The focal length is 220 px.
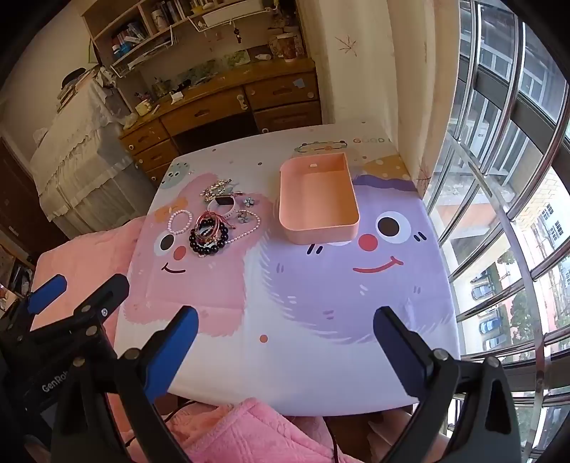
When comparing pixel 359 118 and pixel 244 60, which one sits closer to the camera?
pixel 359 118

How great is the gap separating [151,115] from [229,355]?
1.239 metres

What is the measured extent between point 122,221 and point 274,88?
1527 mm

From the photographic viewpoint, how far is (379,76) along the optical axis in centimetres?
39.2

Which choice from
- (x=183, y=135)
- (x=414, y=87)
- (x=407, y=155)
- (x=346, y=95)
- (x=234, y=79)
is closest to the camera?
(x=414, y=87)

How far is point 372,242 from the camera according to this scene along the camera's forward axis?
1.130 ft

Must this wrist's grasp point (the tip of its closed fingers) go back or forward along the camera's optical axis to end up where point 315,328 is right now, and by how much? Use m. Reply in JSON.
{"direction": "forward", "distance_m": 0.168}

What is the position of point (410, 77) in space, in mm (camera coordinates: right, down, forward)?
(206, -278, 236)

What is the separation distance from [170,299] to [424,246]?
47.3cm

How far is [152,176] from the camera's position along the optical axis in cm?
121.8

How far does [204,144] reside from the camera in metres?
1.079

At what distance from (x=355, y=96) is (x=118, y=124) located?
1408mm

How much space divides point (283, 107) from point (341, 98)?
51.8 centimetres

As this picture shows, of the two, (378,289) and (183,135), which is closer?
(378,289)

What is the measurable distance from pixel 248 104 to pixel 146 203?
1016 millimetres

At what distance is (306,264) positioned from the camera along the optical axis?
1.146ft

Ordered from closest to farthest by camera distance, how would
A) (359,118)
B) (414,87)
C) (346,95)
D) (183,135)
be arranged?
(414,87) < (346,95) < (359,118) < (183,135)

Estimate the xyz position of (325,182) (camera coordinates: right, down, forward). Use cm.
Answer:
(7.9, -12.8, 42.7)

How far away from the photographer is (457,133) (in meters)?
0.344

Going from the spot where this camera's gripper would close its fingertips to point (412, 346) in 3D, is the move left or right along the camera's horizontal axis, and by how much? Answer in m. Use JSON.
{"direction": "right", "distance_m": 0.051}

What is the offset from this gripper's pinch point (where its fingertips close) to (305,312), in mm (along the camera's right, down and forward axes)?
(27, 63, 183)

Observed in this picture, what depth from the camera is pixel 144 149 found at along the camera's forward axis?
1.026 m

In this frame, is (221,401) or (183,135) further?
(183,135)

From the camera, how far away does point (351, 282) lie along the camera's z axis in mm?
320

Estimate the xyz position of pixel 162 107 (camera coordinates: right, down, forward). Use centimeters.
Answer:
(-68.5, -76.6, 89.0)

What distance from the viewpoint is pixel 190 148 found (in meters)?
1.103

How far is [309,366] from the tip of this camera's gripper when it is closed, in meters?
0.198
